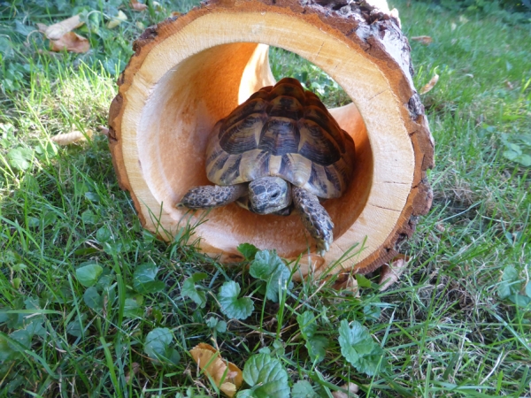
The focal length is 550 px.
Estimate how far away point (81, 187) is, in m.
0.44
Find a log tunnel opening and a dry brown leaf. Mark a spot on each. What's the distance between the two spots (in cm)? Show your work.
Log tunnel opening: pixel (192, 129), depth ≈ 47.4 cm
Dry brown leaf: pixel (60, 27), depth ≈ 62.5 cm
Offset in the image plane ≈ 21.7 cm
Depth offset = 62.5 - 47.4 = 15.1 cm
Straight-line distance = sqrt(offset in the image plane^2 + depth offset^2) = sqrt(21.7^2 + 15.1^2) = 26.4 cm
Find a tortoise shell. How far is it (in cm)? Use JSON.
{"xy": [282, 141], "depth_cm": 43.4}
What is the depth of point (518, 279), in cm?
39.5
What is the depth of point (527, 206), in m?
0.47
